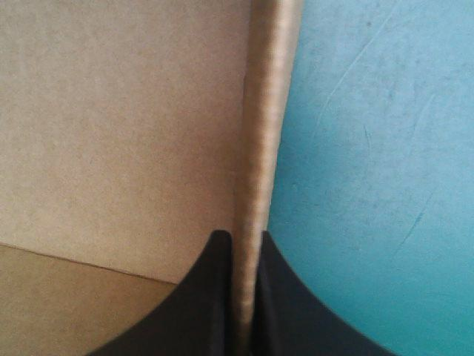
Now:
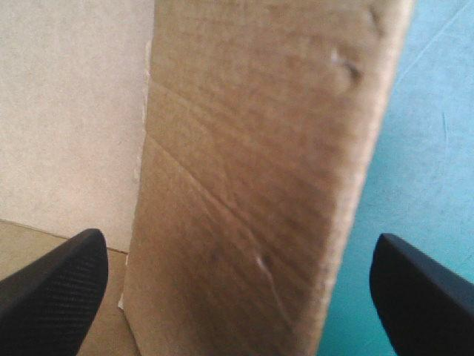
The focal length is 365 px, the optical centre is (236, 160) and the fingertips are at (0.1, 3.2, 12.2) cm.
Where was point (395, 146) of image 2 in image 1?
[330, 154]
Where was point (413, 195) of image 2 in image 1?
[350, 194]
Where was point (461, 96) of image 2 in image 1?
[376, 111]
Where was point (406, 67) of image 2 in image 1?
[331, 90]
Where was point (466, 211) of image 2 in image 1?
[394, 204]
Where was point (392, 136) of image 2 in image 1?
[327, 146]
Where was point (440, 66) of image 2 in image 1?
[357, 88]
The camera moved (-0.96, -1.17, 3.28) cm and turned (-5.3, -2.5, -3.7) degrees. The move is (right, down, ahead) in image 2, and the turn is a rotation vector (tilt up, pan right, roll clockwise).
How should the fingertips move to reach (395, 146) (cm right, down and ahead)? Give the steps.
In image 1: (330, 154)
Lens distortion: small
With the camera's turn undone = (330, 154) rotated by (5.3, 2.5, 3.7) degrees = (349, 127)
Shift in x = 349 - 395 = -46 px
Pixels from centre = 349 - 236 = 113 px
Depth = (focal length × move right - pixels from centre × move ahead) / shift = (365 × (-0.96) - 113 × 3.28) / (-46) = (-350.4 - 370.64) / (-46) = -721.04 / (-46) = 15.7 cm
Right of the camera = (x - centre x) × depth / focal length = (395 - 236) × 15.7 / 365 = 6.8 cm
Down from the camera = (y - centre y) × depth / focal length = (146 - 160) × 15.7 / 365 = -0.6 cm
Offset = (right, down, depth) - fingertips = (6.8, -0.6, 15.7) - (0.1, 3.2, 12.2) = (6.7, -3.8, 3.5) cm
Between the fingers? no
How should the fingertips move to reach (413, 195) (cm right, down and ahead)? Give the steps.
In image 1: (350, 194)
Lens distortion: small
With the camera's turn undone = (350, 194) rotated by (5.3, 2.5, 3.7) degrees = (366, 168)
Shift in x = 366 - 413 = -47 px
Pixels from centre = 366 - 236 = 130 px
Depth = (focal length × move right - pixels from centre × move ahead) / shift = (365 × (-0.96) - 130 × 3.28) / (-47) = (-350.4 - 426.4) / (-47) = -776.8 / (-47) = 16.5 cm
Right of the camera = (x - centre x) × depth / focal length = (413 - 236) × 16.5 / 365 = 8.0 cm
Down from the camera = (y - centre y) × depth / focal length = (195 - 160) × 16.5 / 365 = 1.6 cm
Offset = (right, down, depth) - fingertips = (8.0, 1.6, 16.5) - (0.1, 3.2, 12.2) = (7.9, -1.6, 4.3) cm
Between the fingers? no
